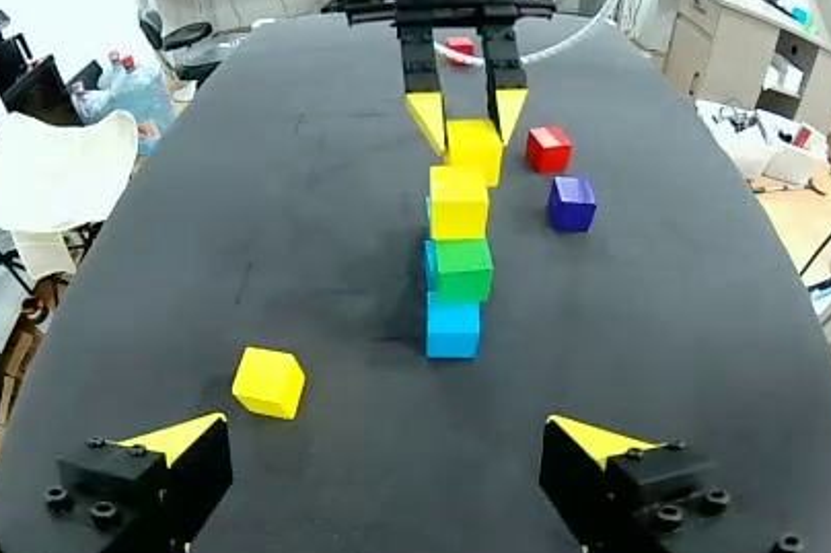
Q: Sweeping upward from the bottom border of the picture, would the red cube at <550, 142> be reached before the green cube at <461, 260>?
A: No
Q: A rangefinder aimed at the green cube at <461, 260> accidentally measured the red cube at <550, 142> instead. Is the resulting reading for the green cube at <461, 260> too high or too low?
A: Too high
Q: If a scanner read this picture from top to bottom, which of the green cube at <461, 260> or the red cube at <550, 142> would get scanned last?
A: The green cube
Q: If you moved straight from the lens to each object at the same pace, which trip, to the red cube at <550, 142> or the green cube at <461, 260>, would be quicker?
A: The green cube
Q: Where would the red cube at <550, 142> land, top or bottom, once the image is given a quarter-turn clockwise?
A: Bottom
